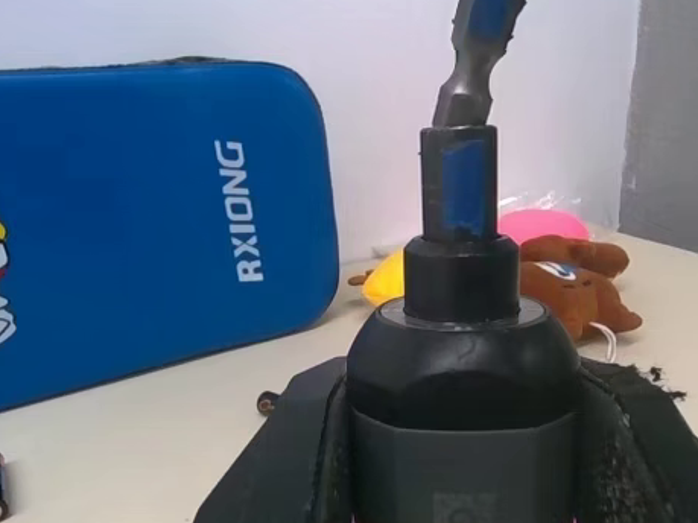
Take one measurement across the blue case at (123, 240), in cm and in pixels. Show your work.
Actual size ≈ 19.5 cm
Opposite edges: (114, 67), (130, 374)
Apparent size = √((130 − 114)² + (374 − 67)²) = 307 px
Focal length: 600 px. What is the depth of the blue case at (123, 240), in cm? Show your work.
Depth = focal length × actual size / apparent size = 600 × 19.5 / 307 = 38.1 cm
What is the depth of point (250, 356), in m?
0.436
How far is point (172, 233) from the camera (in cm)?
39.1
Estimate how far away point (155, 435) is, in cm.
34.6
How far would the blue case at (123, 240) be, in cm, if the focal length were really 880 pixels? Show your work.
Depth = focal length × actual size / apparent size = 880 × 19.5 / 307 = 55.9 cm
